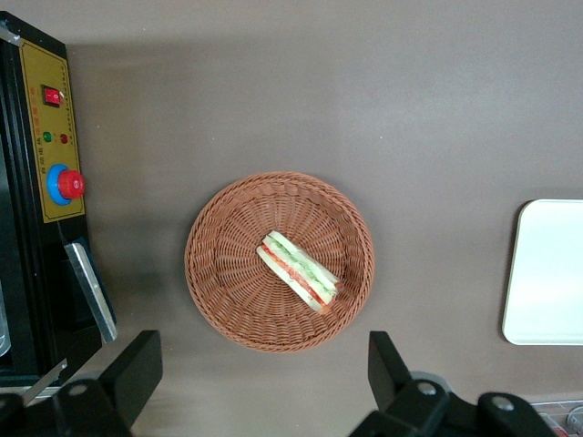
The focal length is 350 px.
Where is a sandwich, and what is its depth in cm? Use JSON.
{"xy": [299, 271], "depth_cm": 51.1}
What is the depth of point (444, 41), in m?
0.537
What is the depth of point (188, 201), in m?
0.578
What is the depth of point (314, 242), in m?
0.578
